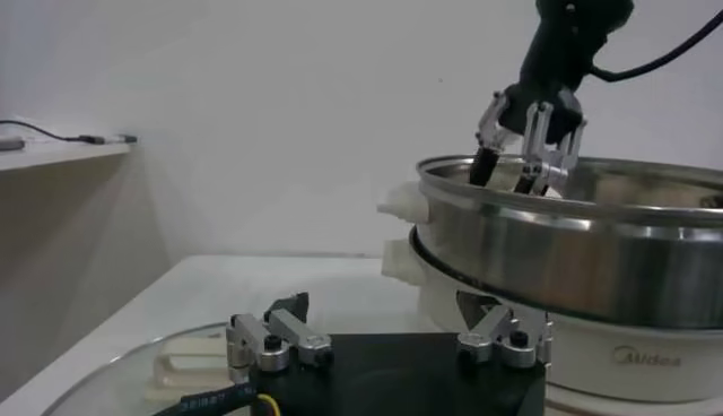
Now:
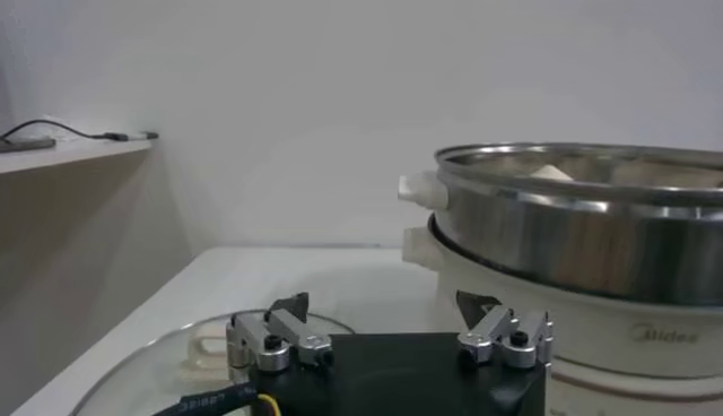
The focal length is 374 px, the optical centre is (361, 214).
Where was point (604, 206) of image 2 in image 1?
[587, 224]
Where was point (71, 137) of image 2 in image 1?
[43, 139]
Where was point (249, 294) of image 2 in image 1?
[226, 305]
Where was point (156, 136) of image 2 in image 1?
[135, 139]
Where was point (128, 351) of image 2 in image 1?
[93, 365]
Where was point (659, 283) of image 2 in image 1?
[642, 304]
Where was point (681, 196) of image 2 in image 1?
[664, 215]
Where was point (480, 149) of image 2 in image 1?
[464, 160]
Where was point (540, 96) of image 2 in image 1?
hidden
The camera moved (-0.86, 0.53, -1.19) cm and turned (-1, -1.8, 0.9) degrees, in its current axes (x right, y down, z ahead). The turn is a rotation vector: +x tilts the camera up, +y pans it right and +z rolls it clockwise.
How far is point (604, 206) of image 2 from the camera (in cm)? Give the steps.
Same point in image 1: (587, 224)
Lens distortion: small
Corrected for the turn = (587, 224) rotated by (1, 1.8, -0.9) degrees = (603, 214)
Parallax in y = 214 - 206 = 8 px, too small to triangulate
Depth ≈ 23.0 cm
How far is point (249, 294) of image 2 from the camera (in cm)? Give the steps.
Same point in image 1: (226, 305)
Lens distortion: small
Corrected for the turn = (226, 305) rotated by (1, 1.8, -0.9) degrees = (241, 299)
Parallax in x = 241 - 249 = -8 px, too small to triangulate
Depth ≈ 57.0 cm
